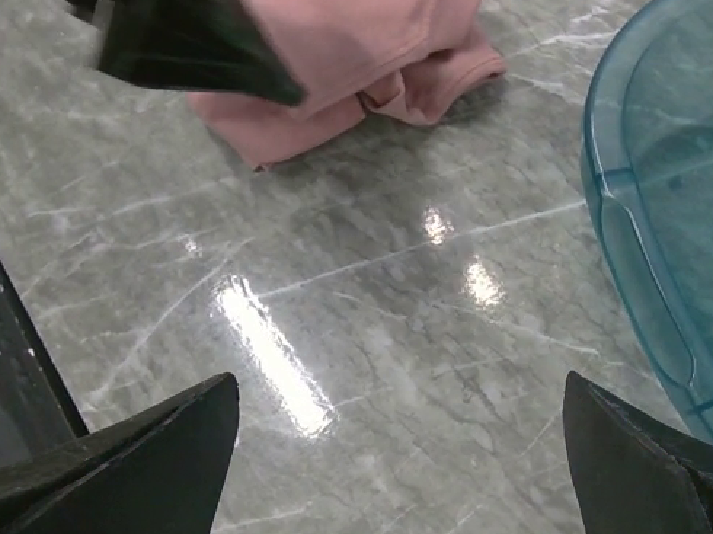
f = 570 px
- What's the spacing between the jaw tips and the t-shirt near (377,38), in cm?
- 23.3 cm
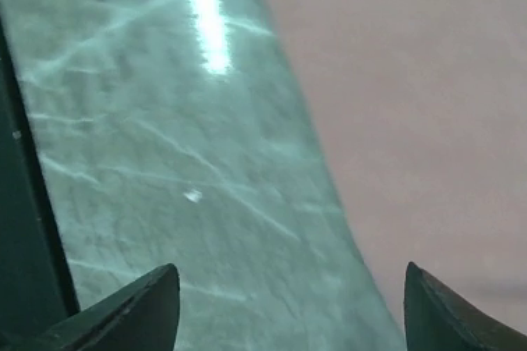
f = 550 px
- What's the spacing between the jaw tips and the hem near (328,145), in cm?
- 11.4 cm
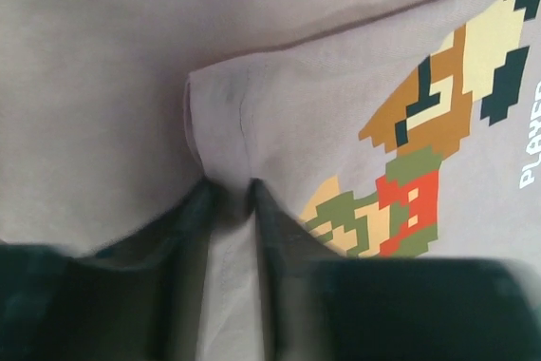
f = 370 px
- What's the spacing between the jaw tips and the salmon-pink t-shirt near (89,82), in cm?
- 6.6 cm
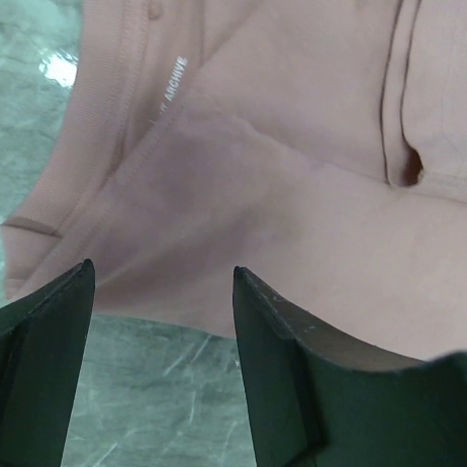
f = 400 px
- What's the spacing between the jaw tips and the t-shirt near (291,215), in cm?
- 7.0 cm
